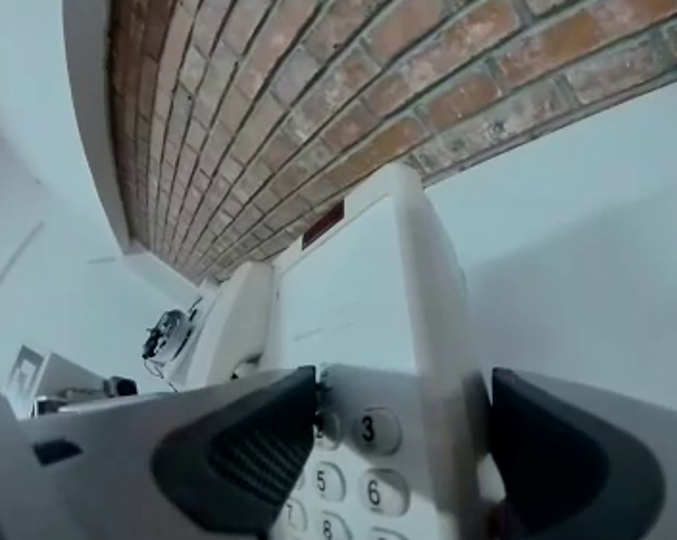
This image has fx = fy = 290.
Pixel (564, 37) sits 19cm from the camera.
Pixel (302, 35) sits 34cm from the camera.
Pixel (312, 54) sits 36cm from the camera.
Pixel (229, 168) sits 70cm from the camera.
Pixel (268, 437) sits 8cm from the camera.
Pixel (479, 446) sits 8cm from the camera.
